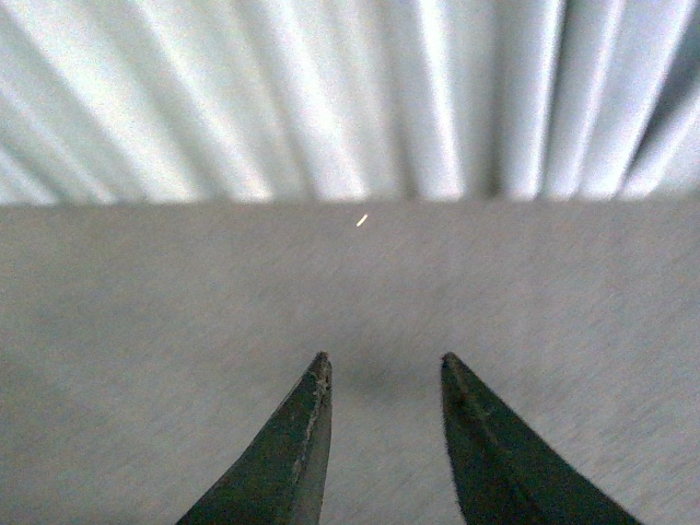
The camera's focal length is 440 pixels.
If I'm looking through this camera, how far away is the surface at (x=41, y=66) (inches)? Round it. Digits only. 20
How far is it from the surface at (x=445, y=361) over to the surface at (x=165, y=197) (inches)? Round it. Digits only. 25
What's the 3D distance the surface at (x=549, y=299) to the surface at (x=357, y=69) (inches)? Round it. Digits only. 12
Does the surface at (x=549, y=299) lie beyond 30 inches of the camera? no
